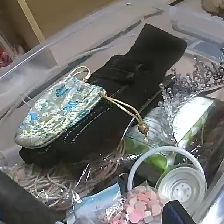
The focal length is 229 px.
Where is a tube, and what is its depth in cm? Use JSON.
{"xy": [2, 186], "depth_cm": 18.1}
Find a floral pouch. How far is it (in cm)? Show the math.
Location: (58, 116)
Edge pixels: (15, 142), (90, 84)
Span in pixels = √((90 − 15)² + (142 − 84)²) = 95 px
Actual span ≈ 11.0 cm
Depth = focal length × actual span ÷ span in pixels = 229 × 11.0 ÷ 95 = 26.5 cm
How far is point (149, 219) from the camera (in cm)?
19.0
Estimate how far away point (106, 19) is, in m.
0.302
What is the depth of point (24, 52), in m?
0.616
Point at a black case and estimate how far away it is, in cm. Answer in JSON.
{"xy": [132, 79], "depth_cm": 27.1}
